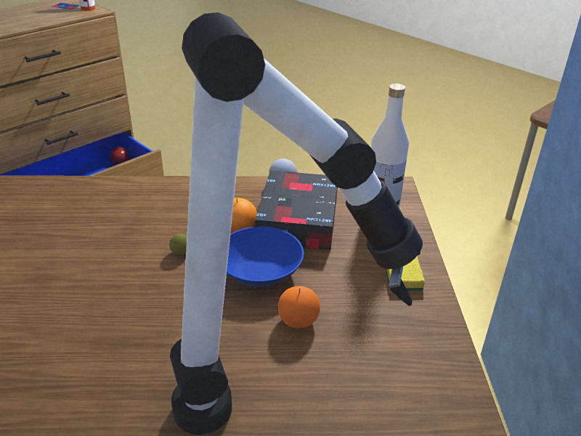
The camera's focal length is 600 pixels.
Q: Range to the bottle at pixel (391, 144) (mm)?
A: 1179 mm
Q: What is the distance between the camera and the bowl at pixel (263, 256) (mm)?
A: 1187 mm
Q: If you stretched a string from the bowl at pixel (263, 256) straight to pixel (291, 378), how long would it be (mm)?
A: 305 mm
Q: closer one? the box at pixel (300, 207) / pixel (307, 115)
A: pixel (307, 115)
